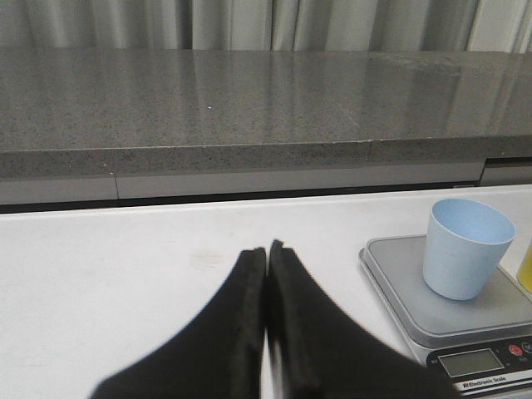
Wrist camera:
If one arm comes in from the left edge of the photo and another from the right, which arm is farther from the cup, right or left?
Left
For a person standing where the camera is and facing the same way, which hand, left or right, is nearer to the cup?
Right
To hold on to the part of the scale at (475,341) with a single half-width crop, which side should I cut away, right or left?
Left
